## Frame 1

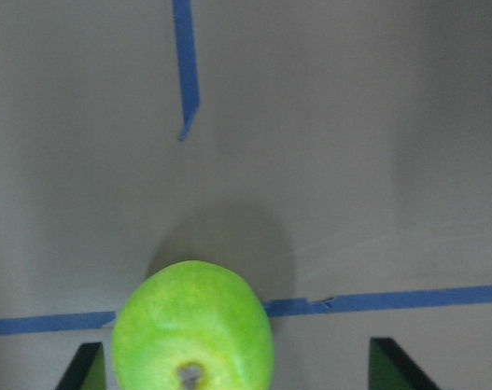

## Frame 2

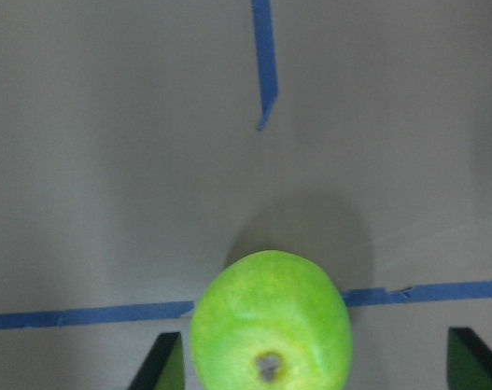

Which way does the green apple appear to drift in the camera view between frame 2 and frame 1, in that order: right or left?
left
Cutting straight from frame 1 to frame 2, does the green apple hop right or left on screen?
right
